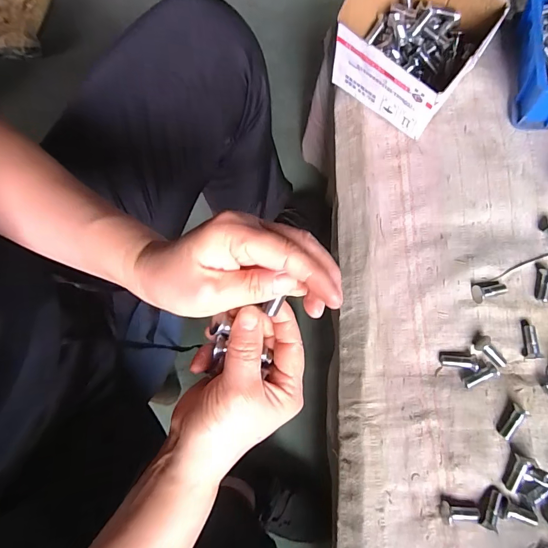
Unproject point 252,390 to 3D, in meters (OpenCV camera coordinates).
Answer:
(-0.012, 0.073, 0.239)

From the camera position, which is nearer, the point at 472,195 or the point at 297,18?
the point at 472,195

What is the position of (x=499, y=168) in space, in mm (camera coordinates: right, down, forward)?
(268, -125, 415)

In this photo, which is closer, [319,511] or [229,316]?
[229,316]

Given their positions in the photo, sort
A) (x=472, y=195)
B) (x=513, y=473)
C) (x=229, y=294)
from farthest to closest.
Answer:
(x=472, y=195) → (x=513, y=473) → (x=229, y=294)

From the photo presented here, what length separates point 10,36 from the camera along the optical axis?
0.868 m

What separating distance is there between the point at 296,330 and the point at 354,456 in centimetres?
19.2

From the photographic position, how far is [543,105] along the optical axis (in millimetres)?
386

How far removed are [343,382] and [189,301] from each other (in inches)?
9.05

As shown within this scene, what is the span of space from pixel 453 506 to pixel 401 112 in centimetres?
41.2

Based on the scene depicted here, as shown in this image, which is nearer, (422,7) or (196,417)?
(196,417)

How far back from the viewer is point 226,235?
0.223 meters

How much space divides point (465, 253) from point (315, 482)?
0.408 meters

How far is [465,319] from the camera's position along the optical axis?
381 millimetres

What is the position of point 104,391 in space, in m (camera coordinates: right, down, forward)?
(-0.178, 0.128, 0.439)

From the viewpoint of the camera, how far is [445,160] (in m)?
0.424

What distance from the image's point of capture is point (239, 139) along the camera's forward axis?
1.372 feet

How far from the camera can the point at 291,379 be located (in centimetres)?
25.7

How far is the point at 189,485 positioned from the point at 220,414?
0.047 metres

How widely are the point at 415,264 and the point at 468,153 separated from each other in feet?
0.505

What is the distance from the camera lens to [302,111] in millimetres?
841

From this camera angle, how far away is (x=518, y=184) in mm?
410

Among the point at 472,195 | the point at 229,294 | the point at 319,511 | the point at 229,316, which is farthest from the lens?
the point at 319,511
